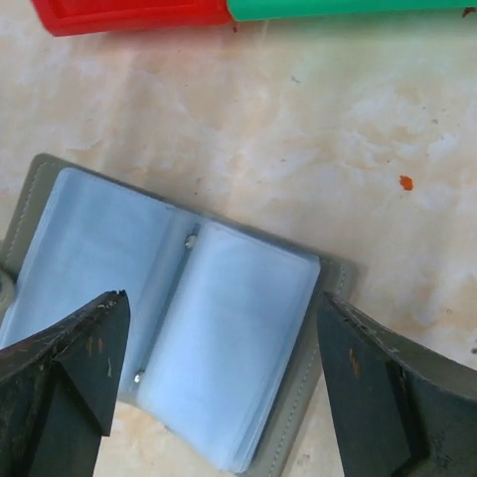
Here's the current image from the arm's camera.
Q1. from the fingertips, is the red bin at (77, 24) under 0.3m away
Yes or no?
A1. yes

